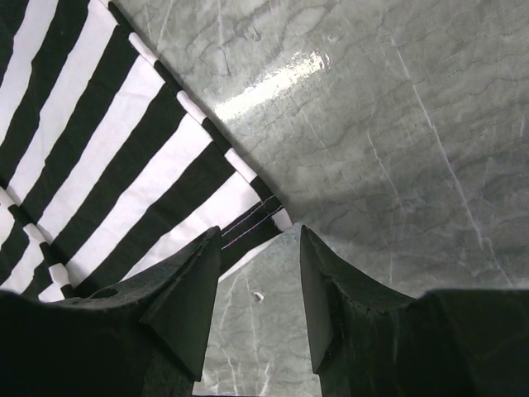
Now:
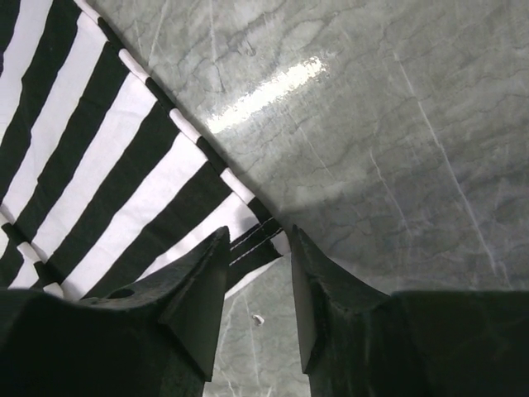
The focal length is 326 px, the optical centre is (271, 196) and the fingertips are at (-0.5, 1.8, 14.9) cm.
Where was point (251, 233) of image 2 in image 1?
[252, 211]
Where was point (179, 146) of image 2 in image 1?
[185, 127]
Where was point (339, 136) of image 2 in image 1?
[338, 117]
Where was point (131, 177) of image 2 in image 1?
[137, 158]
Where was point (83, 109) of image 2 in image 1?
[91, 91]
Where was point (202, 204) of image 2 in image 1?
[206, 183]
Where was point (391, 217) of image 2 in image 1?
[386, 195]
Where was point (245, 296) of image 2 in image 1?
[246, 274]
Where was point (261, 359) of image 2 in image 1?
[260, 335]
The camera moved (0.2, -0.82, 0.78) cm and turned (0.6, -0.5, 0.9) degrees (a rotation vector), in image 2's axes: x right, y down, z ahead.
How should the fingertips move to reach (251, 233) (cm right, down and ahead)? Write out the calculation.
In image 1: (252, 211)
Lens distortion: small
With the camera's turn undone = (252, 211) rotated by (-0.6, 0.5, -0.9) degrees = (255, 215)
Shift in y = 215 − 233 = -18 px
Pixels from centre = 215 − 196 = 19 px
Depth = (focal length × move down − pixels from centre × move ahead) ÷ shift = (326 × (-0.82) − 19 × 0.78) ÷ (-18) = (-267.32 − 14.82) ÷ (-18) = -282.14 ÷ (-18) = 15.7 cm
Right of the camera = (x − centre x) × depth ÷ focal length = (251 − 271) × 15.7 ÷ 326 = -1.0 cm
Down from the camera = (y − centre y) × depth ÷ focal length = (233 − 196) × 15.7 ÷ 326 = 1.8 cm
Offset = (right, down, depth) − fingertips = (-1.0, 1.8, 15.7) − (-0.5, 1.8, 14.9) = (-0.5, 0.0, 0.8) cm
Between the fingers? maybe
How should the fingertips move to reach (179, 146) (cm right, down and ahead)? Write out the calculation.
In image 1: (185, 127)
Lens distortion: small
With the camera's turn undone = (185, 127) rotated by (-0.6, 0.5, -0.9) degrees = (187, 132)
Shift in y = 132 − 146 = -14 px
Pixels from centre = 132 − 196 = -64 px
Depth = (focal length × move down − pixels from centre × move ahead) ÷ shift = (326 × (-0.82) − (-64) × 0.78) ÷ (-14) = (-267.32 − (-49.92)) ÷ (-14) = -217.4 ÷ (-14) = 15.5 cm
Right of the camera = (x − centre x) × depth ÷ focal length = (179 − 271) × 15.5 ÷ 326 = -4.4 cm
Down from the camera = (y − centre y) × depth ÷ focal length = (146 − 196) × 15.5 ÷ 326 = -2.4 cm
Offset = (right, down, depth) − fingertips = (-4.4, -2.4, 15.5) − (-0.5, 1.8, 14.9) = (-3.9, -4.2, 0.6) cm
Between the fingers? no
